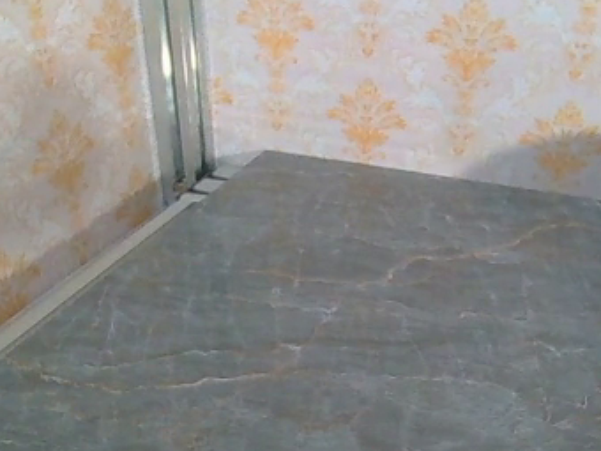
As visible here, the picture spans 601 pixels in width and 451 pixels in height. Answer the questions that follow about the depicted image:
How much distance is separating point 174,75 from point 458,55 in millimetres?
211

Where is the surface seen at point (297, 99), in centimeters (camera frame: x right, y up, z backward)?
(-0.1, 9.4, -54.0)

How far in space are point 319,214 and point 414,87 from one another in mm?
123

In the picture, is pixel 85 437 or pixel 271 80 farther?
pixel 271 80

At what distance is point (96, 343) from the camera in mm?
333

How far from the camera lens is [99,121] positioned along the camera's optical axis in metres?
0.497

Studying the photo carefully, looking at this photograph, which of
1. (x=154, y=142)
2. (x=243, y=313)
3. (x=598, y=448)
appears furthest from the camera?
(x=154, y=142)

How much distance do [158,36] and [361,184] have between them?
183 mm

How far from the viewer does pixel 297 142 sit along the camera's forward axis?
1.817 ft

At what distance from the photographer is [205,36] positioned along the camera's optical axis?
54.6cm

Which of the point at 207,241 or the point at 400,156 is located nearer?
the point at 207,241

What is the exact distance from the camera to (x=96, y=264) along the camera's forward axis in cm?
41.0

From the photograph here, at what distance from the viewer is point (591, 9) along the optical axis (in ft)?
1.444

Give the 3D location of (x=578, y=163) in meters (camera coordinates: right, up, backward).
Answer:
(0.195, 0.044, -0.477)

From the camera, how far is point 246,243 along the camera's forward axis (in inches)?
16.69

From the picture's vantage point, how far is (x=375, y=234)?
1.417 ft

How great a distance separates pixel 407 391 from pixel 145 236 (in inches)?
9.11

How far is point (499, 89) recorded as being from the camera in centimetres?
48.0

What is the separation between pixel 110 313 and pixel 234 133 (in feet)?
0.818

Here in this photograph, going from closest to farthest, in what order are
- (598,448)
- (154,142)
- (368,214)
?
1. (598,448)
2. (368,214)
3. (154,142)

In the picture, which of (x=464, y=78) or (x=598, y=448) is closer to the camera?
(x=598, y=448)

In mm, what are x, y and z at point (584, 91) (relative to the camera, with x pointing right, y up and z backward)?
(190, 90, -459)

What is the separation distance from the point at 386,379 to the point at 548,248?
16.6 centimetres
